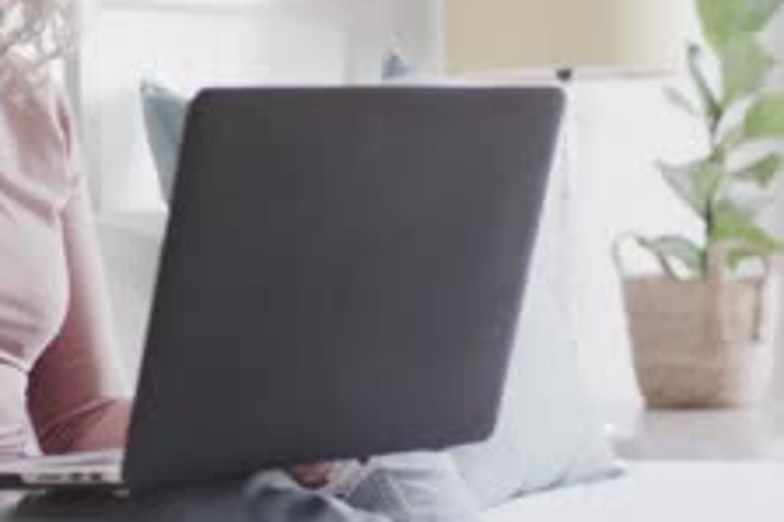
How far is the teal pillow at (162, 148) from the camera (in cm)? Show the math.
Edge pixels: (148, 80), (167, 200)
Actual size ~ 13.4 cm
Size in the image = sqrt((167 - 148)**2 + (200 - 80)**2) = 121 px
Focal length ~ 2440 px
Distance = focal length * actual size / size in the image = 2440 * 13.4 / 121 = 270.2 cm
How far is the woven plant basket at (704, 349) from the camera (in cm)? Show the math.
Edge pixels: (628, 335), (766, 335)
Actual size ~ 20.4 cm
Size in the image = 766 - 628 = 138 px
Distance = focal length * actual size / size in the image = 2440 * 20.4 / 138 = 360.7 cm
